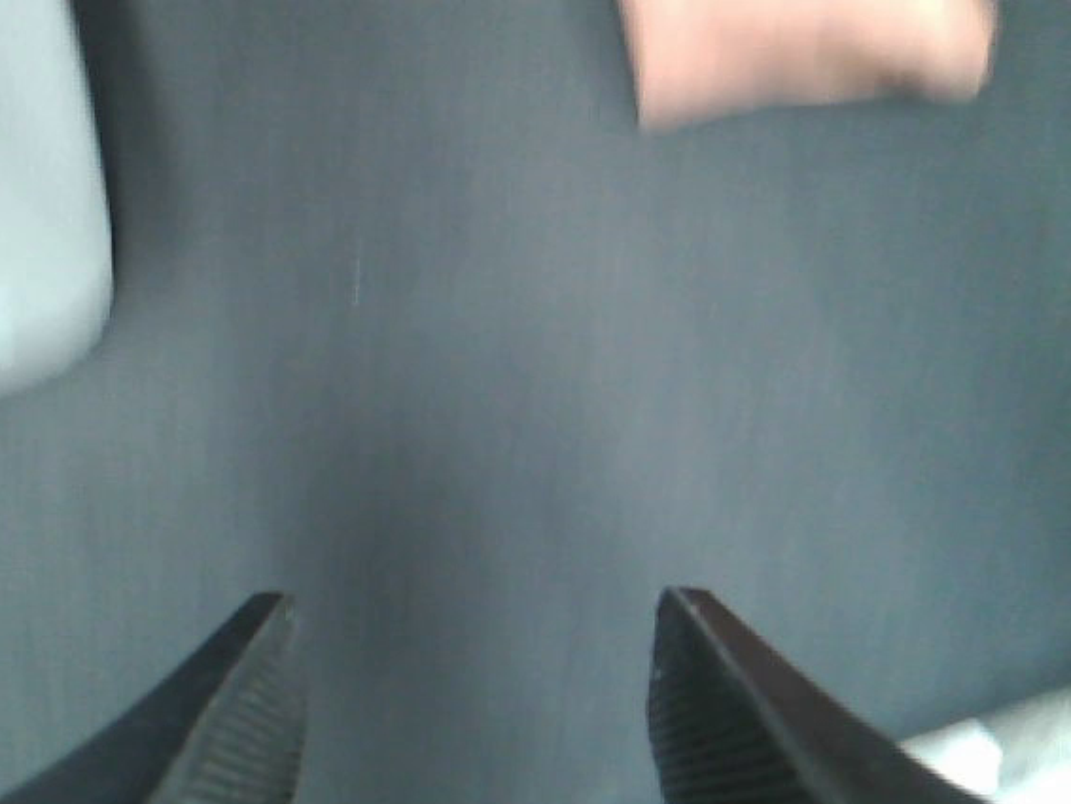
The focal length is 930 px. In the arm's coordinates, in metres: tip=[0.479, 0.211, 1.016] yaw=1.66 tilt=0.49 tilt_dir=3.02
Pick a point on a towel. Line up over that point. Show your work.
Towel: at (808, 53)
Going straight down, the gripper lands at: (387, 559)
Offset right in the picture ≈ 0.197 m
Offset up in the picture ≈ 0.244 m
Picture right, in the arm's axes = (cos(yaw), sin(yaw)) = (cos(1.66), sin(1.66)) = (-0.089, 0.996)
Picture up, in the arm's axes = (-sin(yaw), cos(yaw)) = (-0.996, -0.089)
Move = offset right × picture right + offset up × picture up = 0.197 × (-0.089, 0.996) + 0.244 × (-0.996, -0.089) = (-0.261, 0.174) m
New position = tip + move = (0.479, 0.211) + (-0.261, 0.174) = (0.218, 0.385) m
Length of the move = √((-0.261)² + 0.174²) = 0.314 m
Lined up before moving (within 0.02 m)? 0.314 ≥ 0.02, so no
